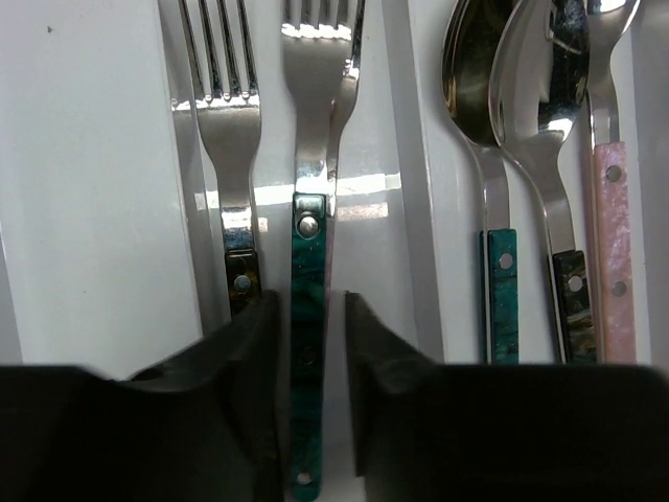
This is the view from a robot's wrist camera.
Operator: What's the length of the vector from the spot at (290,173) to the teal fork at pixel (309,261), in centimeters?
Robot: Just about 3.6 cm.
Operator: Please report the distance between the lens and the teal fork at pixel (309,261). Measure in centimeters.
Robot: I'd estimate 15.4 cm.
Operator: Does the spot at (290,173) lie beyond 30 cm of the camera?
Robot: no
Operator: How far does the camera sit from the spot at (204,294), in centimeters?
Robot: Roughly 15.6 cm from the viewpoint.
